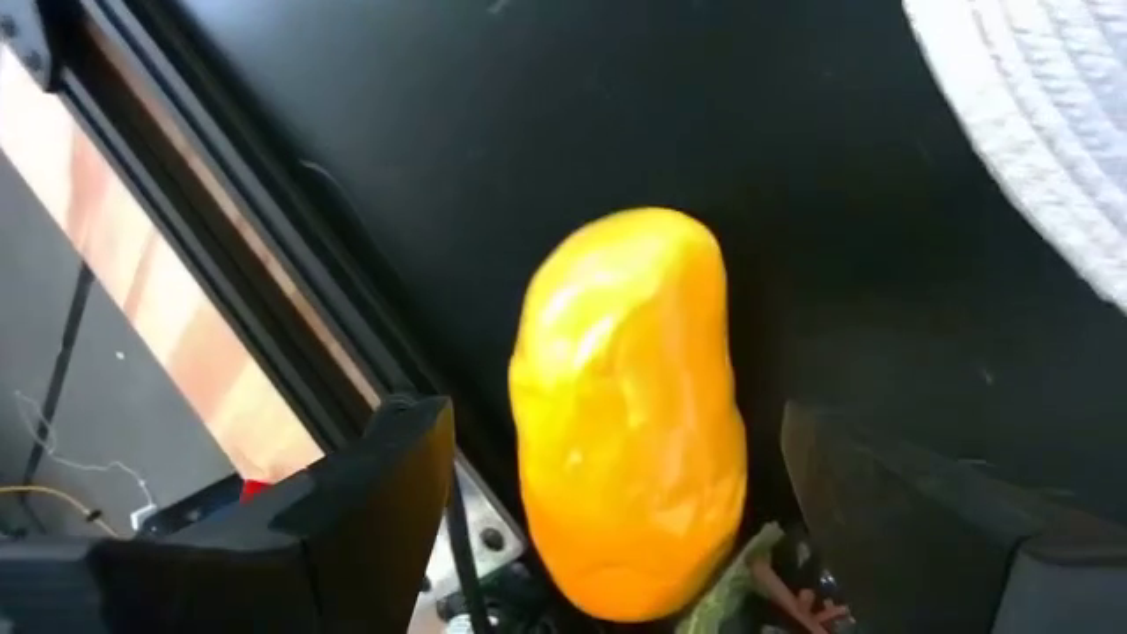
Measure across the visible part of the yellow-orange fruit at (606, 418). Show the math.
Real size ≈ 5.7 cm
Edges: (516, 429), (735, 404)
Apparent size = √((735 − 516)² + (429 − 404)²) = 220 px
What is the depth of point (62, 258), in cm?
209.4
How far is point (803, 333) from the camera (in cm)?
15.7
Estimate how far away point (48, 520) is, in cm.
289.6
